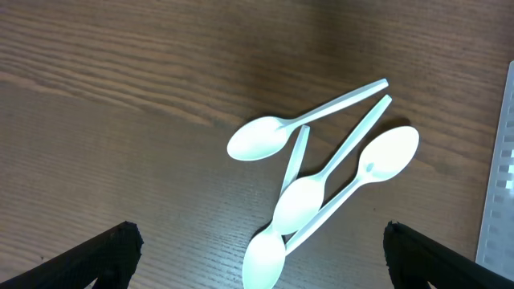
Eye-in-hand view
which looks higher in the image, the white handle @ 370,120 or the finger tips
The white handle @ 370,120
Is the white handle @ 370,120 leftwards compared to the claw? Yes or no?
No
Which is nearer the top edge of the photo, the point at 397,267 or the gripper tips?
The gripper tips
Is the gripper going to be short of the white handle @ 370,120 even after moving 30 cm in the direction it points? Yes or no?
No
